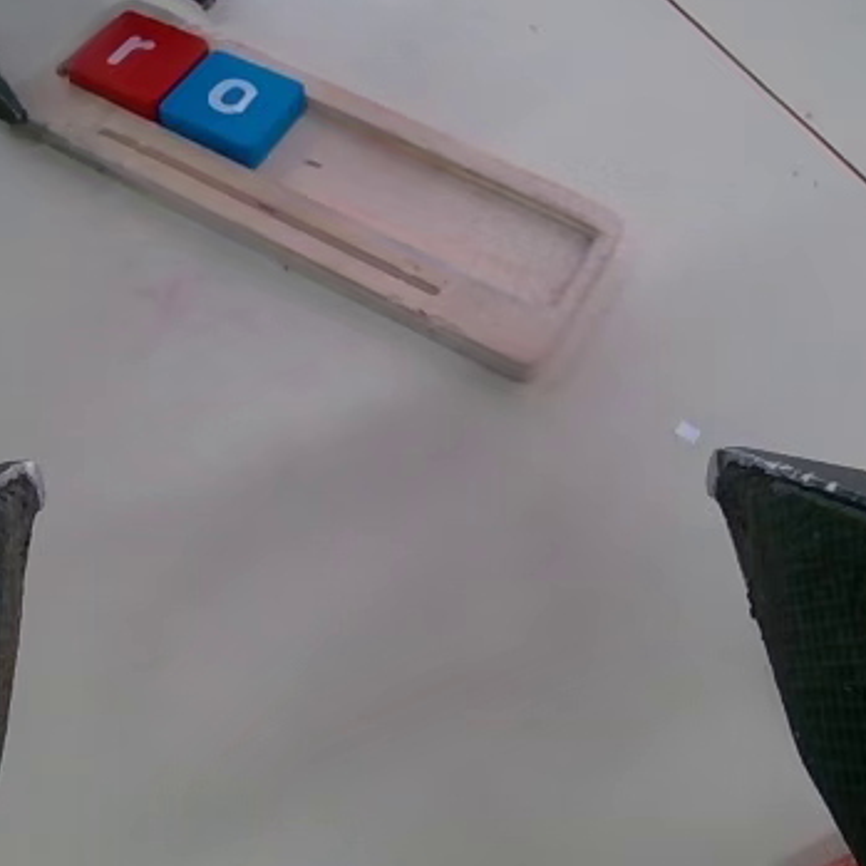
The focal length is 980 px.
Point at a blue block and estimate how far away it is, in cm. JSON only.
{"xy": [234, 102], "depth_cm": 27.2}
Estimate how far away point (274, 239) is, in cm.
25.5
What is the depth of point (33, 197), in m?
0.264
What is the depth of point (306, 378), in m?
0.234
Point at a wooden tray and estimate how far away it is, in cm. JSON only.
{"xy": [415, 224], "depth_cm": 25.7}
